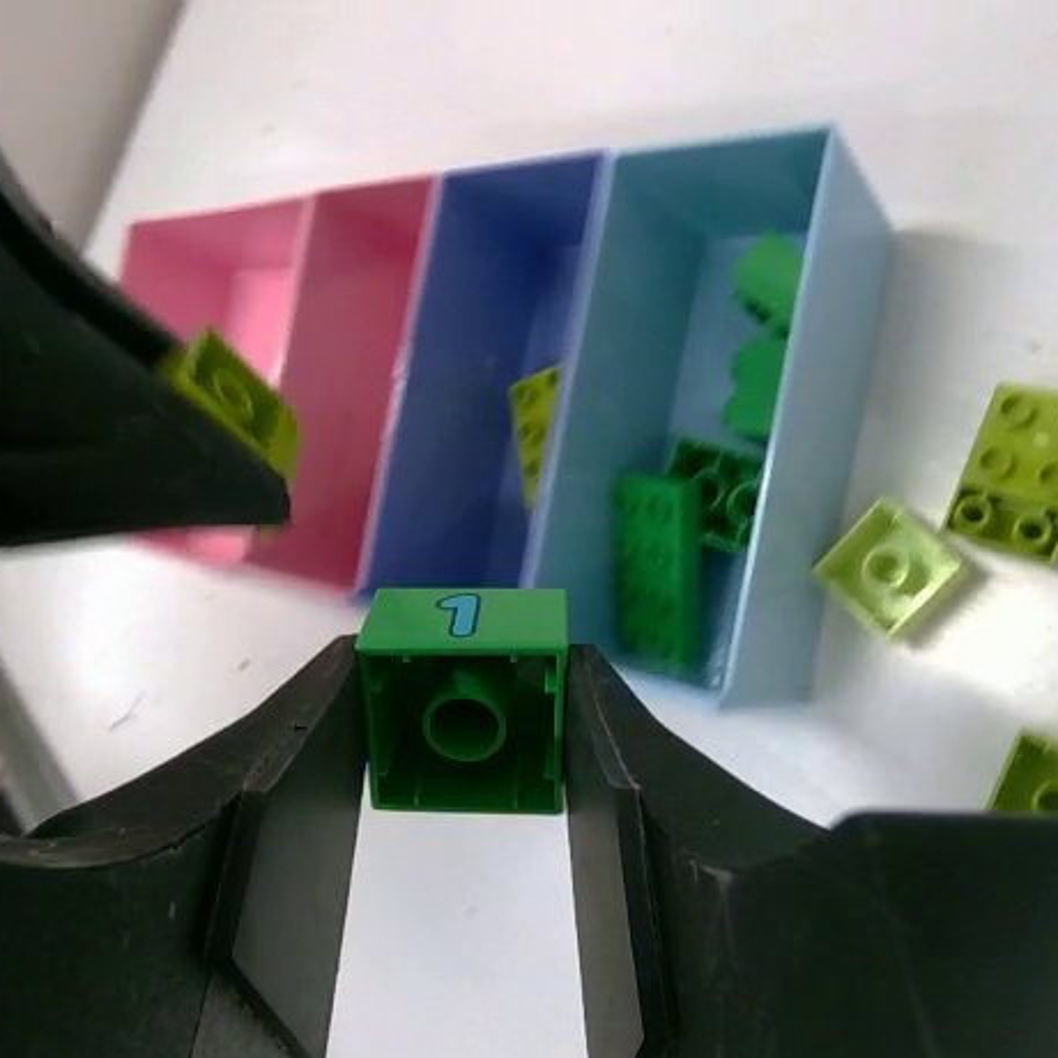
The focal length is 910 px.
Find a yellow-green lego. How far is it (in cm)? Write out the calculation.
Position in the image: (208, 369)
Opposite edges: (183, 350), (298, 453)
Span in pixels = √((298 - 183)² + (453 - 350)²) = 154 px
True span ≈ 4.2 cm
Distance from the camera = focal length × true span / span in pixels = 910 × 4.2 / 154 = 24.8 cm
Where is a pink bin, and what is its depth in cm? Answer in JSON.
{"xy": [304, 281], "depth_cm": 38.3}
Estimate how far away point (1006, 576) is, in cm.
27.2
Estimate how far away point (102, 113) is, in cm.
63.1
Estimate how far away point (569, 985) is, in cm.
34.3
